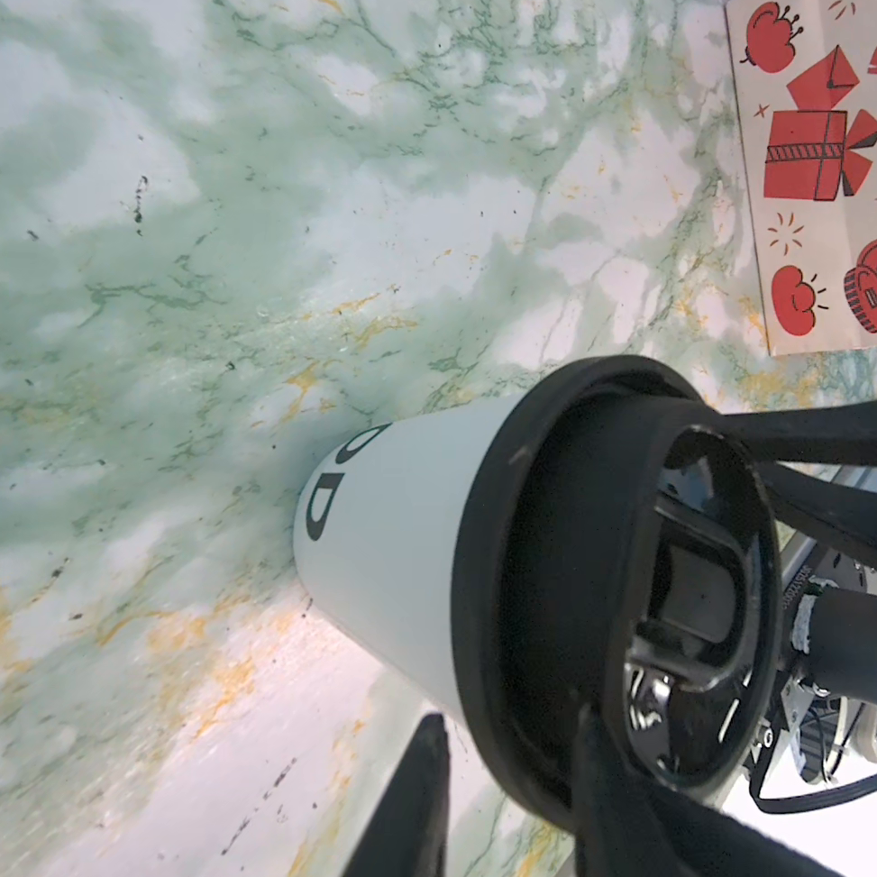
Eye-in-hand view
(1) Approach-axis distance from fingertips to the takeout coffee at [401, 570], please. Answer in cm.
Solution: 3.7 cm
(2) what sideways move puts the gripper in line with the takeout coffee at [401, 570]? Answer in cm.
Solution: 2.1 cm to the left
